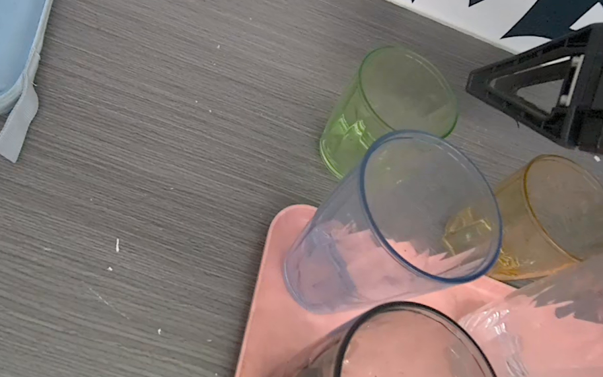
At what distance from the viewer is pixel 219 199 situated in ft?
1.200

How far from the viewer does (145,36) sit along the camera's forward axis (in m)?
0.401

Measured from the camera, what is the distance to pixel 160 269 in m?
0.320

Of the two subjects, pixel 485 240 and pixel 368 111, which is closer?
pixel 485 240

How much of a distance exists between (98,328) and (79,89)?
191mm

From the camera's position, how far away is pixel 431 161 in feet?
0.939

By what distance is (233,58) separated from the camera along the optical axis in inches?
17.09

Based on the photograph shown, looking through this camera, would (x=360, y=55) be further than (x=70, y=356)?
Yes

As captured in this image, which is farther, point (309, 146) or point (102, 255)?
point (309, 146)

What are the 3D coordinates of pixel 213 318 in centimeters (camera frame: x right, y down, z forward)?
(-6.6, 9.0, 32.3)

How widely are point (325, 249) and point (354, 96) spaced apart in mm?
126

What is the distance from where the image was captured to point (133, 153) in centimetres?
34.8

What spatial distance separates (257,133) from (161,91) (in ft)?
0.309

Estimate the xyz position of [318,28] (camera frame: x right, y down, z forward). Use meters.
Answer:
(0.014, -0.162, 0.498)

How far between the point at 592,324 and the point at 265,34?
34.2cm

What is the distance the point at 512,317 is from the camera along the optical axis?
13.83 inches

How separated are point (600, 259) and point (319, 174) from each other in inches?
7.79

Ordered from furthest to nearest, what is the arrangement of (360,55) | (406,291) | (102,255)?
1. (360,55)
2. (102,255)
3. (406,291)

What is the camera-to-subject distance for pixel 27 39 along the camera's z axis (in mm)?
311

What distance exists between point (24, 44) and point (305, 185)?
0.848 ft

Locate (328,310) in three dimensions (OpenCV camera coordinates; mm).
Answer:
(17, 83, 334)

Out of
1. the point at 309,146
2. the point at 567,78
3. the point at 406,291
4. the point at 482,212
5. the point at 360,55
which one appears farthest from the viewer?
the point at 360,55

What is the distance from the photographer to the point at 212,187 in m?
0.367
